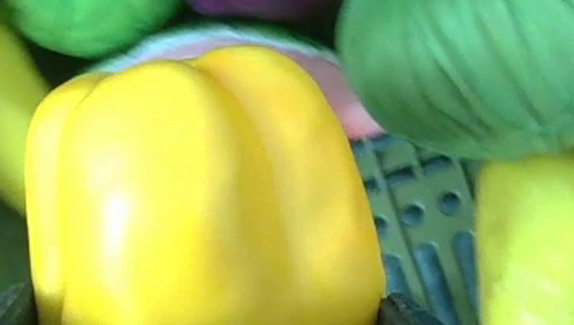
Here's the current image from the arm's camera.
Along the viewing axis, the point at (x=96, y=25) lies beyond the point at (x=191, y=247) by 5.5 in.
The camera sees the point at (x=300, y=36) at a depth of 10.6 in.
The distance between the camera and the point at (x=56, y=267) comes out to 4.9 in.
